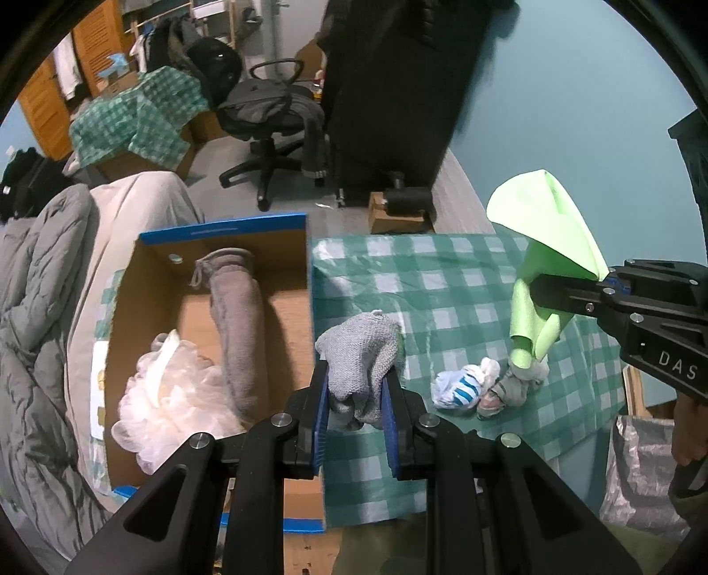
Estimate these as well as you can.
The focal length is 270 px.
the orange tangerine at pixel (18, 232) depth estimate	No orange tangerine in this image
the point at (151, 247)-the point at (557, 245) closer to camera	The point at (557, 245)
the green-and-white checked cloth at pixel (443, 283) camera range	14.2 in
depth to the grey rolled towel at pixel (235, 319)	9.1 in
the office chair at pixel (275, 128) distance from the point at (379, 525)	45.9 in
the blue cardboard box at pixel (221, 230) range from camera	10.3 in
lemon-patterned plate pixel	Not in the image
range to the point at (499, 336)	13.2 in
